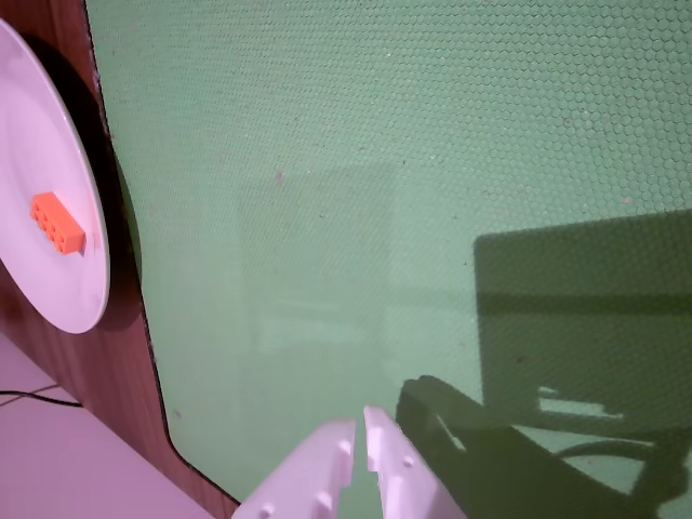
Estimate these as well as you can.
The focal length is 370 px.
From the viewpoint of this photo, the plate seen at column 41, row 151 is 22.8 centimeters away.
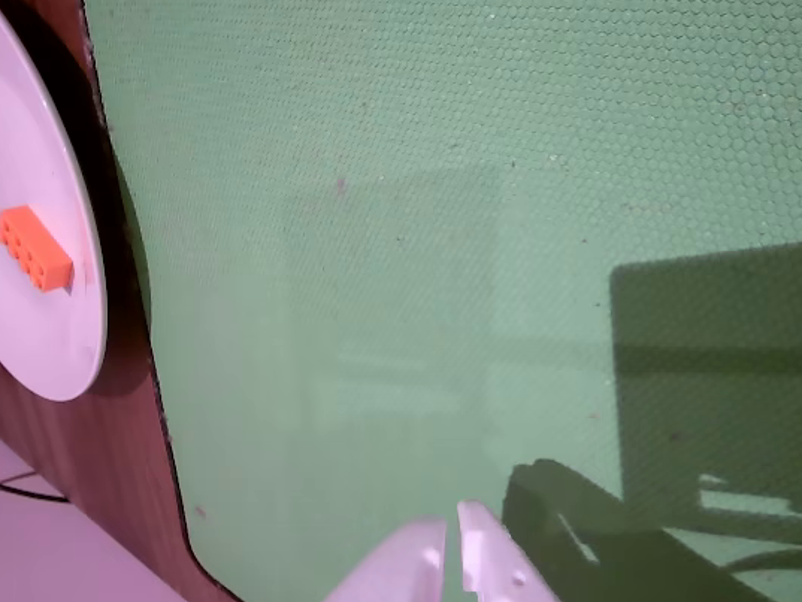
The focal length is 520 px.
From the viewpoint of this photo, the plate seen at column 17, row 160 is 23.0 centimeters away.
